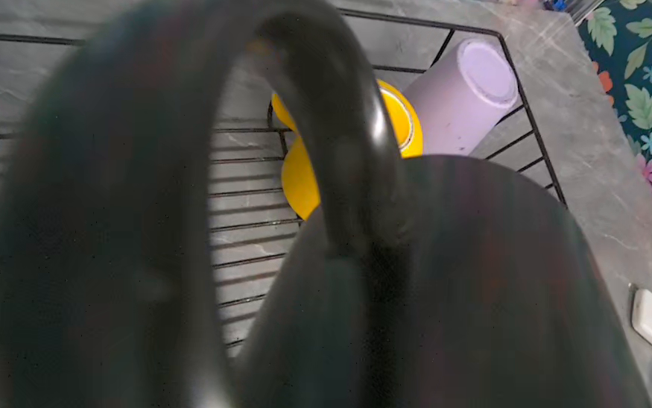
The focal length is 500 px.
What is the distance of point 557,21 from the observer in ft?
2.34

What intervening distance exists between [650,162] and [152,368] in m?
0.85

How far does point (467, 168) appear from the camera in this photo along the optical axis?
10.0 centimetres

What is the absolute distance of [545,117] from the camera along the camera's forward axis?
616 mm

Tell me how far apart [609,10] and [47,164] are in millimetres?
897

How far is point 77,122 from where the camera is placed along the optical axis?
41 millimetres

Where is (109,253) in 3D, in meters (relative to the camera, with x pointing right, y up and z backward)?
(-0.014, -0.003, -0.037)

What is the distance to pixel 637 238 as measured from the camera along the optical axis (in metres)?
0.60

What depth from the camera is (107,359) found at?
0.04 m

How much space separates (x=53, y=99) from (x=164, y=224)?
1.4 cm

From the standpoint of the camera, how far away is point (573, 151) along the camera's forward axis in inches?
24.13

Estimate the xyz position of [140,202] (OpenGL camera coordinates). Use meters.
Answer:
(-0.012, 0.000, -0.038)

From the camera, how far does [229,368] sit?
0.04 meters
